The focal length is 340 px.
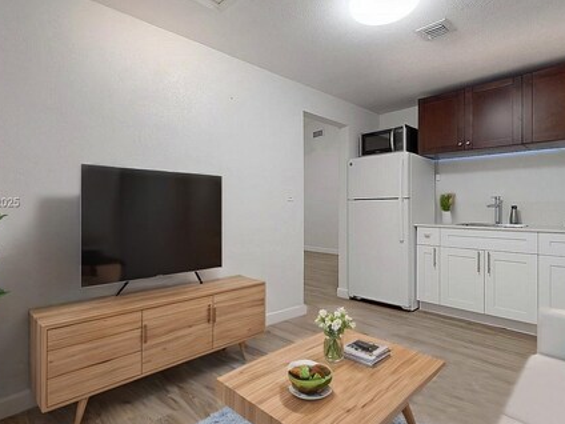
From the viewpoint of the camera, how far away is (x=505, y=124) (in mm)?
3390

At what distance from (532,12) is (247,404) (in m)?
2.99

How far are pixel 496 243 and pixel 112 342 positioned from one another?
134 inches

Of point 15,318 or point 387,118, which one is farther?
point 387,118

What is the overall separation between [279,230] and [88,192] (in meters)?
1.86

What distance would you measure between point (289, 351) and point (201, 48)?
8.05ft

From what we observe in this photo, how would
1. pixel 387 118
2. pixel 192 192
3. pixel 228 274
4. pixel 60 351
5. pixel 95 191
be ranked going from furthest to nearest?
pixel 387 118
pixel 228 274
pixel 192 192
pixel 95 191
pixel 60 351

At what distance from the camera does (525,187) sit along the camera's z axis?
145 inches

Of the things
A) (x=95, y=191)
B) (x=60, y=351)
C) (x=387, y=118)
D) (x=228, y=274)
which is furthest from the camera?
(x=387, y=118)

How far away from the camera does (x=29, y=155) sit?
6.67 ft

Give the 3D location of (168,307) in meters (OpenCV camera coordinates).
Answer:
(-0.73, 0.61, 2.20)

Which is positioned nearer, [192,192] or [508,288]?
[192,192]

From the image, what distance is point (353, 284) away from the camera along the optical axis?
439 centimetres

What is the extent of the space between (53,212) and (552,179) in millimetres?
4456

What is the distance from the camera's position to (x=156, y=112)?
2.57 metres

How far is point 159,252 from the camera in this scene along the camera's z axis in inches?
94.1

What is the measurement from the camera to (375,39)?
2.70 m

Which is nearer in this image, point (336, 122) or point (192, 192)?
point (192, 192)

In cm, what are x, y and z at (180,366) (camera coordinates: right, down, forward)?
(-77, 116, 260)

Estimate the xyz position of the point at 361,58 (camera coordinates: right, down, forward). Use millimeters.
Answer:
(718, -1400, 3055)

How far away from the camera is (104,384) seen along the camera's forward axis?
1926mm

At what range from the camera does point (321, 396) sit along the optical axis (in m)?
1.37

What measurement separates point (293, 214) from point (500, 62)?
2414mm
